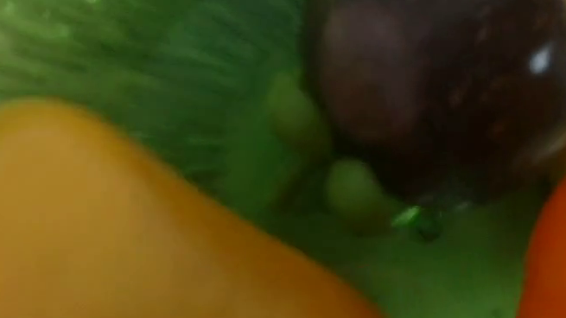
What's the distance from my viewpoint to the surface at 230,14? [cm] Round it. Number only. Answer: 20
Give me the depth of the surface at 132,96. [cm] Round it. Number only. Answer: 19
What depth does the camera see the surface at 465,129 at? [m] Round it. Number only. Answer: 0.14
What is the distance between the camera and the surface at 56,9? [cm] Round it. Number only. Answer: 18
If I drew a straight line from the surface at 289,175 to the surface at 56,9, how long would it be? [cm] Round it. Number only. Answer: 6
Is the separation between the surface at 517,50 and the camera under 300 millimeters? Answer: Yes
